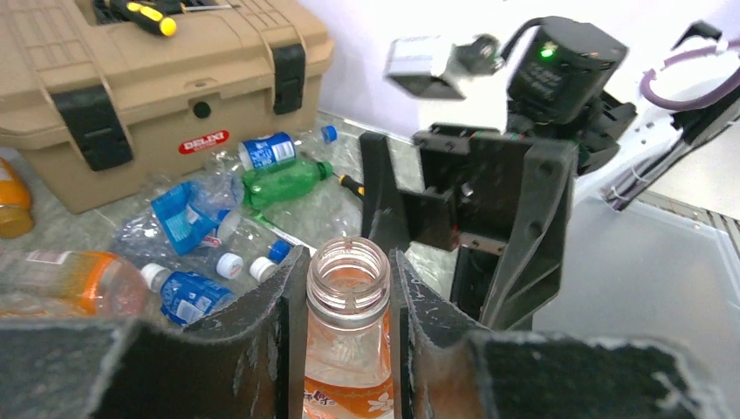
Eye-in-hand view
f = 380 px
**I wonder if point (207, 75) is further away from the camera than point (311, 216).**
No

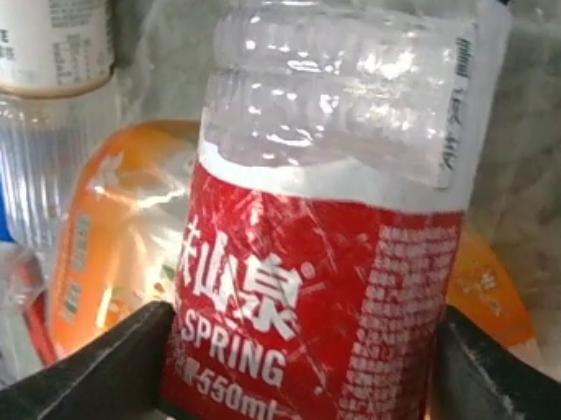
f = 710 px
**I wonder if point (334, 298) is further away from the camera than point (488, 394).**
Yes

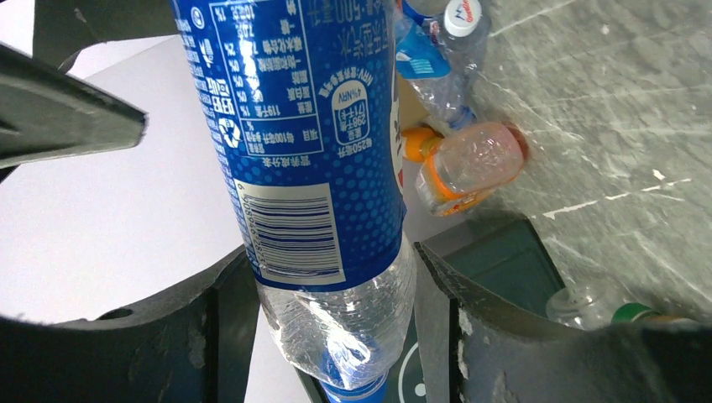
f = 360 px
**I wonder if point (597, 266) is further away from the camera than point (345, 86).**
Yes

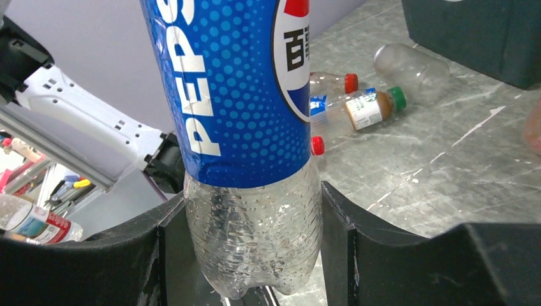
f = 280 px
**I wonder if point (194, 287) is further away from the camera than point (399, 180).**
No

